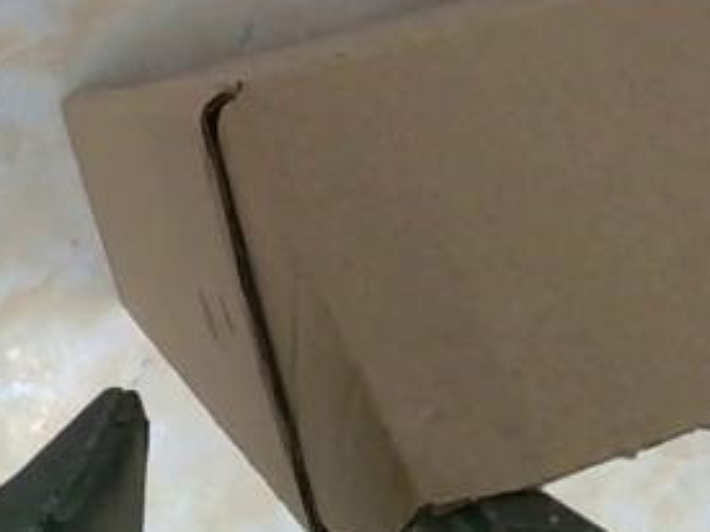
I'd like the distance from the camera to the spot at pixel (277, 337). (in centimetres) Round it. Somewhere near 14 centimetres.
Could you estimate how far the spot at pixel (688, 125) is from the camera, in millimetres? It's roughly 155 millimetres from the lens.
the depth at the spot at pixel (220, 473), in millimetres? Close to 334 millimetres.
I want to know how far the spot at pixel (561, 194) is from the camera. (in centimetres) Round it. I'd say 15 centimetres.
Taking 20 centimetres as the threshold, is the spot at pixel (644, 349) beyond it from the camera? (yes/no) no
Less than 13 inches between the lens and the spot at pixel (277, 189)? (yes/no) yes
